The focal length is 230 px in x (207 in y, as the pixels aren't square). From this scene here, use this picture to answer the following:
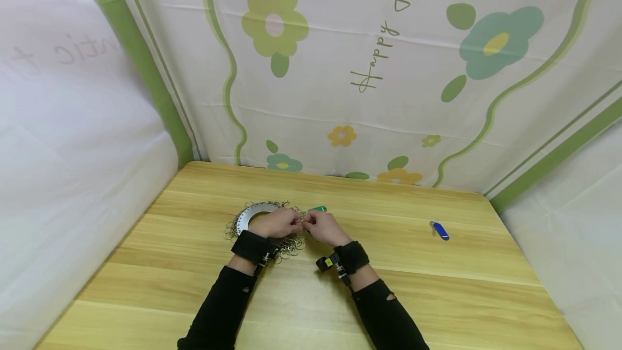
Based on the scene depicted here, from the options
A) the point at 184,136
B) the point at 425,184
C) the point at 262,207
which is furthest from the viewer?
the point at 425,184

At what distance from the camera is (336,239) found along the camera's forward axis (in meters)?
0.455

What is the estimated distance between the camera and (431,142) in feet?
1.983

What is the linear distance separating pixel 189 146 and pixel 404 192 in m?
0.705

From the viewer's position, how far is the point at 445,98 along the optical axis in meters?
0.504

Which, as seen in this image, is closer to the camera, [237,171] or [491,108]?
[491,108]

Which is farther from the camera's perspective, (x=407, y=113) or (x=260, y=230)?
(x=407, y=113)

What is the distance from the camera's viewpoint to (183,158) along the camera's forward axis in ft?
2.339

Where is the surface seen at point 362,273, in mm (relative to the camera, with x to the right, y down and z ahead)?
(96, 205, 425)

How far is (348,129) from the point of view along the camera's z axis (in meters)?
0.606

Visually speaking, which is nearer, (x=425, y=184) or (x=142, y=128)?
(x=142, y=128)

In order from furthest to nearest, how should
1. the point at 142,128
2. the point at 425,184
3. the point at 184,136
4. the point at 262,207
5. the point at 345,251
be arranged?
the point at 425,184, the point at 184,136, the point at 262,207, the point at 142,128, the point at 345,251

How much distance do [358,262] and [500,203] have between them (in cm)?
58.5

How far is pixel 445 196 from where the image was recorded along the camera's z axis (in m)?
0.714

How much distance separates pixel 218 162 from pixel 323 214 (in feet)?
1.451

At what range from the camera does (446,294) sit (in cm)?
49.1

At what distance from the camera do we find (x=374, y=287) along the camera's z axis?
42.4 centimetres

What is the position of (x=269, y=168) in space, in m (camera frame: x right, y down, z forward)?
(-0.142, -0.026, 0.753)

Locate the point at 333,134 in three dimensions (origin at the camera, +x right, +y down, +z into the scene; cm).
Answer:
(6.2, -12.5, 62.5)

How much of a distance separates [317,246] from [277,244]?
9.8 cm

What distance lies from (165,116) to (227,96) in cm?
16.7

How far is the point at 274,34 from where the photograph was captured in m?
0.428

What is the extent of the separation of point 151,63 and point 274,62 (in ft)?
0.914
